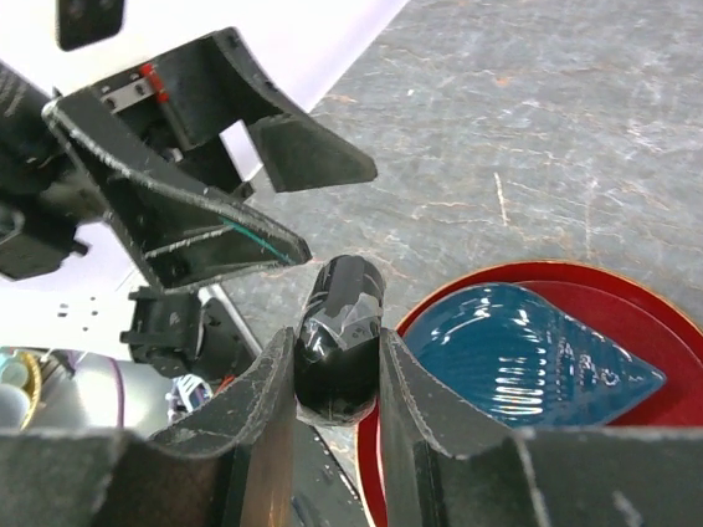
direct distance pixel (535, 57)–the black case seen at (338, 311) - 553 mm.
the black case seen at (338, 311) depth value - 138 mm.
pixel (255, 418) camera distance - 81 mm.
